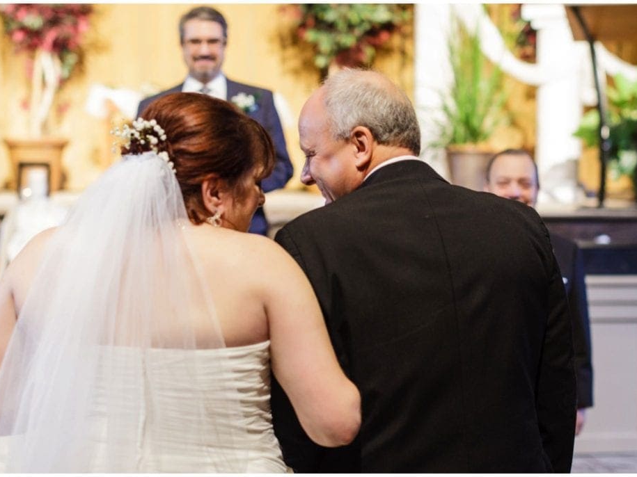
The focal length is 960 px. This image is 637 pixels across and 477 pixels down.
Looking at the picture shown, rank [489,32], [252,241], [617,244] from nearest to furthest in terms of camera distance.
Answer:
[252,241], [617,244], [489,32]

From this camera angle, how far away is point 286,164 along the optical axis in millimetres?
3922

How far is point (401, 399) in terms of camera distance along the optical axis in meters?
1.67

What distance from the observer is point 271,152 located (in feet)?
5.72

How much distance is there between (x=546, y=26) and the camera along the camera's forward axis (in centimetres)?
601

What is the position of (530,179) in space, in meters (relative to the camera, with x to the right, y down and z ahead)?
(0.74, -0.20, 3.33)

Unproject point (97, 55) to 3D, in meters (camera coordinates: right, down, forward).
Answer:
(-1.49, -1.23, 6.41)

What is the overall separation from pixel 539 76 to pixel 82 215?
477cm

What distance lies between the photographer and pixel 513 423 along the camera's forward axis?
173cm

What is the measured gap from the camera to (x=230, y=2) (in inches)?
253

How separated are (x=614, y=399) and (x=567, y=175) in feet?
6.47

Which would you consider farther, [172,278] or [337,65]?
[337,65]

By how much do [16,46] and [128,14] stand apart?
0.77 meters

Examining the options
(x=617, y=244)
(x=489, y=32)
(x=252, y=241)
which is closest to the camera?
(x=252, y=241)

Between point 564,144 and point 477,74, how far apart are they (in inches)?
32.2

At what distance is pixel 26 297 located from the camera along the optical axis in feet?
5.42

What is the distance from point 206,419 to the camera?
160 centimetres

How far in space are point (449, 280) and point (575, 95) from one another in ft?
15.3

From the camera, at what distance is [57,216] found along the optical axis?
4.33m

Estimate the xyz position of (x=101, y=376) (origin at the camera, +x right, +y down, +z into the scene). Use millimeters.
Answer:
(-361, 230, 1589)

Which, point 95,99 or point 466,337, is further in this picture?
point 95,99

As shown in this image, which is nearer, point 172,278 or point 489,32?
point 172,278

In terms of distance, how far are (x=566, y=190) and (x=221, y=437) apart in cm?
470
